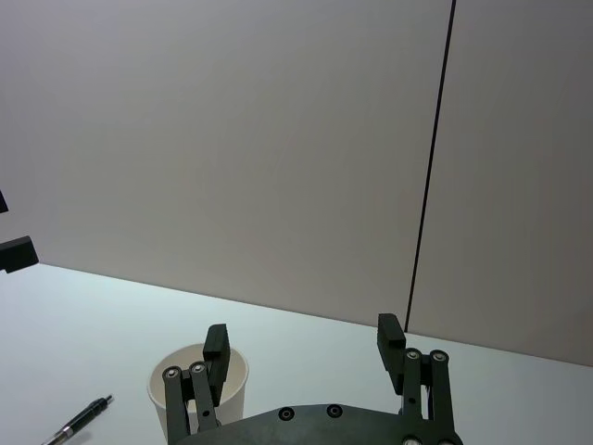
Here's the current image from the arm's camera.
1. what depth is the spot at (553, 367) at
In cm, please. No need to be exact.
About 49 centimetres.
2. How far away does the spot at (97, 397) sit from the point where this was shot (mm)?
461 millimetres.
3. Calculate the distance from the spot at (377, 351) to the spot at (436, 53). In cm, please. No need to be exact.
My estimate is 40 centimetres.
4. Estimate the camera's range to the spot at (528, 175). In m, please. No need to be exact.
That's 0.45 metres.
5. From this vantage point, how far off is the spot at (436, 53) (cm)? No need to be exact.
The depth is 44 centimetres.
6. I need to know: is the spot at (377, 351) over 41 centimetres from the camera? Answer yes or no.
Yes.
